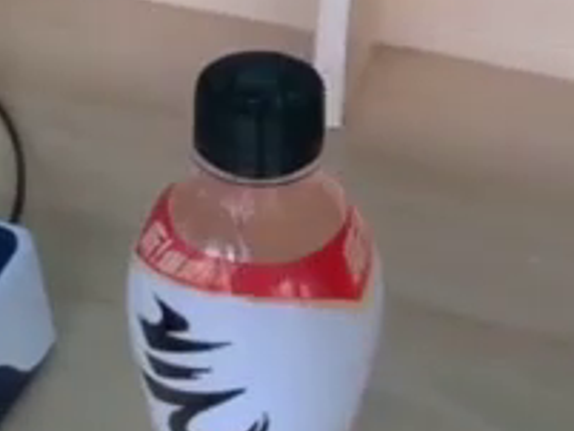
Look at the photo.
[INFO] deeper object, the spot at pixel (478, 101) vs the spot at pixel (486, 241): The spot at pixel (478, 101).
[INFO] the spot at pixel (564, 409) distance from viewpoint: 41 cm.
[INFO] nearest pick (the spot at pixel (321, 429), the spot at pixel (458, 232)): The spot at pixel (321, 429).
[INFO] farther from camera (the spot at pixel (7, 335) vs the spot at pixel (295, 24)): The spot at pixel (295, 24).
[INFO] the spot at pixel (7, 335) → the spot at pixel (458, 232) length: 23 cm.
